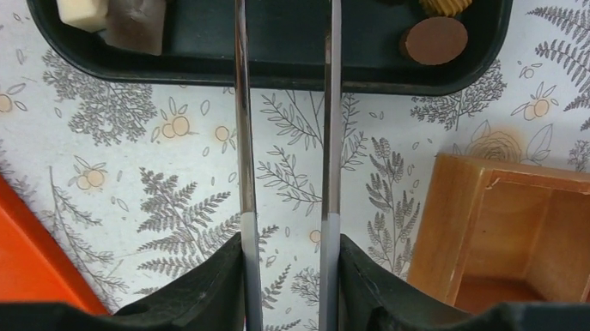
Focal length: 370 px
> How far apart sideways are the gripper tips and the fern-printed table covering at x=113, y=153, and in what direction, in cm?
Roughly 10.4 cm to the left.
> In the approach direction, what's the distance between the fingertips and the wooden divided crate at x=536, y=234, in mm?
The wooden divided crate at x=536, y=234 is 62 mm ahead.
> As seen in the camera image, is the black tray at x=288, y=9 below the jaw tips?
No.
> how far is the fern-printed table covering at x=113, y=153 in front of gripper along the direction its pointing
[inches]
Looks like 3.0 in.
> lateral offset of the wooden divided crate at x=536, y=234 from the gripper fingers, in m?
Looks like 0.170 m to the right.
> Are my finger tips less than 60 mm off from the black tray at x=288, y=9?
no
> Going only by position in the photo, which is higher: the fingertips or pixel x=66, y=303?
The fingertips are higher in the photo.
